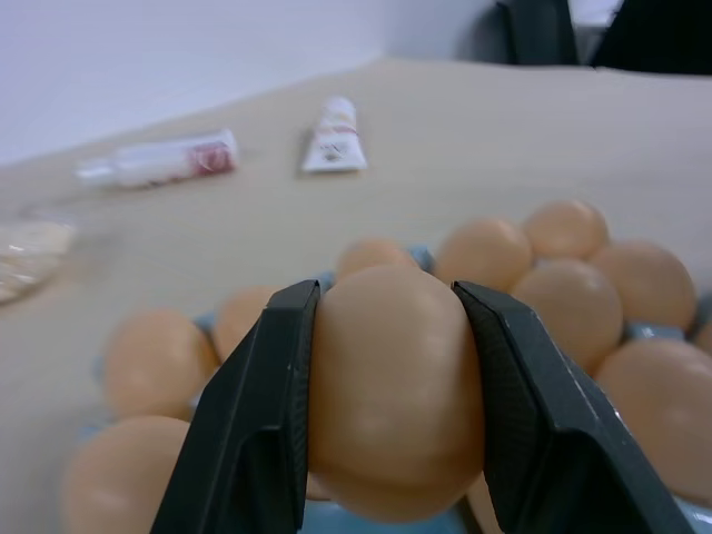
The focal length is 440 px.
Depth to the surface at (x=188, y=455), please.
2.4 inches, roughly.
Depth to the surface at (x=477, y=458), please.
3.1 inches, roughly.
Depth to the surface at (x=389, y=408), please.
2.9 inches, roughly.
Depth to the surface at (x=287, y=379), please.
2.6 inches, roughly.
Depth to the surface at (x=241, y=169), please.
18.1 inches, roughly.
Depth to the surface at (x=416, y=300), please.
3.3 inches, roughly.
